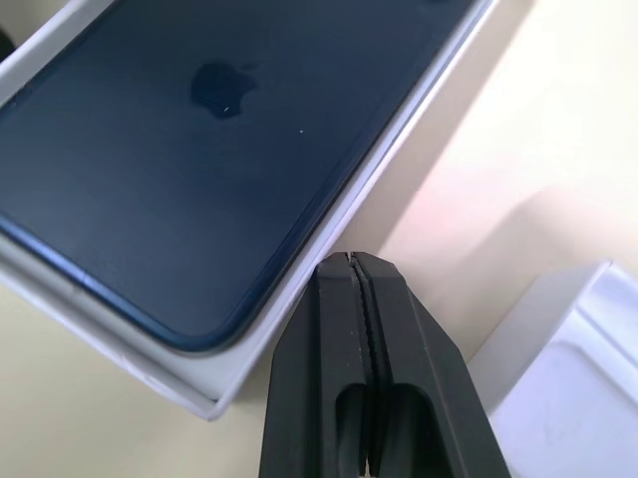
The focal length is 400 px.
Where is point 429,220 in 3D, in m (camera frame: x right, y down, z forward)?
(0.032, -0.005, 0.110)

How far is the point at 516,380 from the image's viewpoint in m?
0.08

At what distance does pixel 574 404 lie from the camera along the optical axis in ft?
0.28

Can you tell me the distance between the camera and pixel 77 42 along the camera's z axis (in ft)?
0.34

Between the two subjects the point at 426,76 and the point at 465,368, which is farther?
the point at 426,76

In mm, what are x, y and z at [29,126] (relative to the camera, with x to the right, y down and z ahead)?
(-71, -28, 97)

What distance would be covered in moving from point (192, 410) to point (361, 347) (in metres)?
0.04

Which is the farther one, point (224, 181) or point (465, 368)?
point (224, 181)

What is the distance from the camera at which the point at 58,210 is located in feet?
0.29

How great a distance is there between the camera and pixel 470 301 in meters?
0.10

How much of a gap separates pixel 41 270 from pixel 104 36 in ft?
0.22

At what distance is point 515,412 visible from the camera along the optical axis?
86 mm

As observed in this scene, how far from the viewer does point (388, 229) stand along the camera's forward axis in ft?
0.36

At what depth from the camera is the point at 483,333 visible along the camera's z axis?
10.1cm

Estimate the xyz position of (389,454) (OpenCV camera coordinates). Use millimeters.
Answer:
(12, 34, 61)

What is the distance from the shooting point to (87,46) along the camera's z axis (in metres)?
0.10

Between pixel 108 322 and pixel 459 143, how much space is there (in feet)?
0.34

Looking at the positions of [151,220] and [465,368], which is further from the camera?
[151,220]

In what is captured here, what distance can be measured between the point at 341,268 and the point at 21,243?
2.79 inches

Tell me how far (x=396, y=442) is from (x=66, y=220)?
3.23 inches

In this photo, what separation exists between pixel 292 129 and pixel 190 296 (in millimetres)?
45
